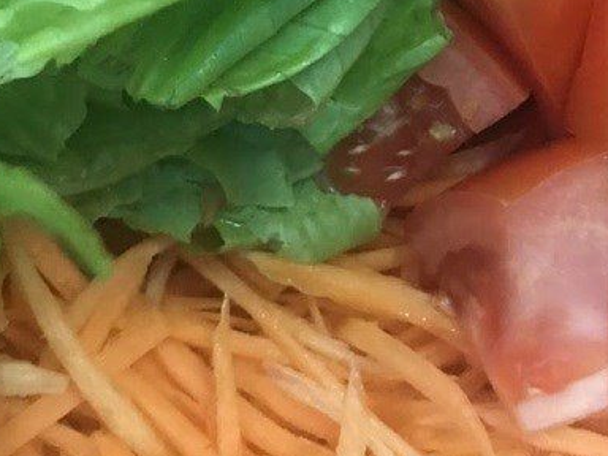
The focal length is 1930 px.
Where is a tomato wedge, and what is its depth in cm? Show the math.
Pixel: (532, 274)
Endpoints: (516, 157), (551, 423)
Size in pixels = √((551 − 516)² + (423 − 157)²) = 268 px
Physical size ≈ 4.2 cm
Distance = focal length × physical size ÷ size in pixels = 1930 × 4.2 ÷ 268 = 30.2 cm
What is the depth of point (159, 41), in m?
0.263
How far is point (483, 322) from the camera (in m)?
0.303
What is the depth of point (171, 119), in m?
0.277
